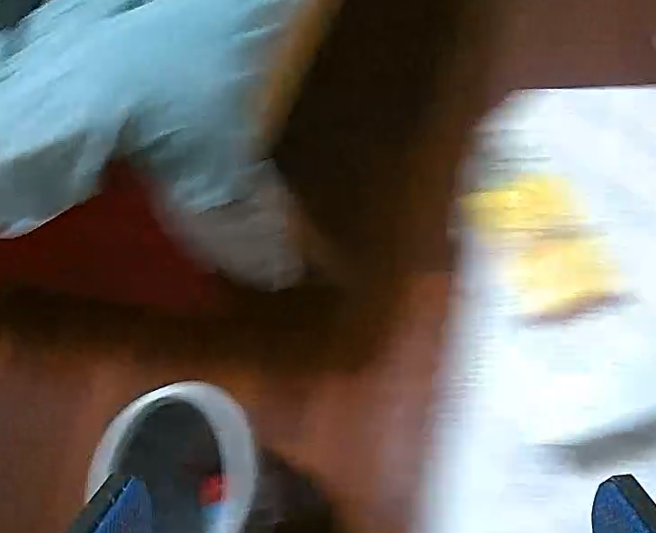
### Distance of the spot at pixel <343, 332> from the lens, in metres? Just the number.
0.909

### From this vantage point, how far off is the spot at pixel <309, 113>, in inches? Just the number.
50.6

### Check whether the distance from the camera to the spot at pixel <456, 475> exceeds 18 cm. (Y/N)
Y

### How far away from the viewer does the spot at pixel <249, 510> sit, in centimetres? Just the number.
52.4

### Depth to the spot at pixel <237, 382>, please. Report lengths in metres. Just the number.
0.956

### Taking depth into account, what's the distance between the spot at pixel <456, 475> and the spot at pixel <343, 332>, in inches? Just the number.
24.5

